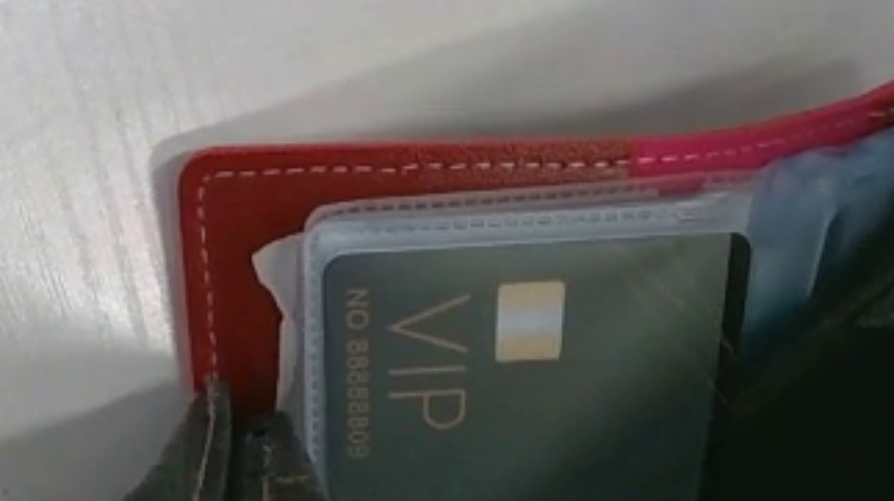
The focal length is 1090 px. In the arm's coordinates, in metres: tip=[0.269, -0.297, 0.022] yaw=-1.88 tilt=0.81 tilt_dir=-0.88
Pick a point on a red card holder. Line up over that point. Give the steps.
Red card holder: at (247, 197)
Where the gripper would land: (231, 423)
Error right in the picture ≈ 0.000 m
Error up in the picture ≈ 0.034 m
Picture right, in the arm's axes = (cos(yaw), sin(yaw)) = (cos(-1.88), sin(-1.88)) = (-0.304, -0.953)
Picture up, in the arm's axes = (-sin(yaw), cos(yaw)) = (0.953, -0.304)
Move = error right × picture right + error up × picture up = 0.000 × (-0.304, -0.953) + 0.034 × (0.953, -0.304) = (0.032, -0.010) m
New position = tip + move = (0.269, -0.297) + (0.032, -0.010) = (0.301, -0.307) m
Length of the move = √(0.032² + (-0.010)²) = 0.034 m
Lined up before the move (within 0.02 m)? 0.034 ≥ 0.02, so no
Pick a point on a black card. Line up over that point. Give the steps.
Black card: at (524, 397)
Where the gripper would land: (231, 423)
Error right in the picture ≈ 0.028 m
Error up in the picture ≈ 0.008 m
Picture right, in the arm's axes = (cos(yaw), sin(yaw)) = (cos(-1.88), sin(-1.88)) = (-0.304, -0.953)
Picture up, in the arm's axes = (-sin(yaw), cos(yaw)) = (0.953, -0.304)
Move = error right × picture right + error up × picture up = 0.028 × (-0.304, -0.953) + 0.008 × (0.953, -0.304) = (-0.001, -0.029) m
New position = tip + move = (0.269, -0.297) + (-0.001, -0.029) = (0.268, -0.326) m
Length of the move = √((-0.001)² + (-0.029)²) = 0.029 m
Lined up before the move (within 0.02 m)? 0.029 ≥ 0.02, so no
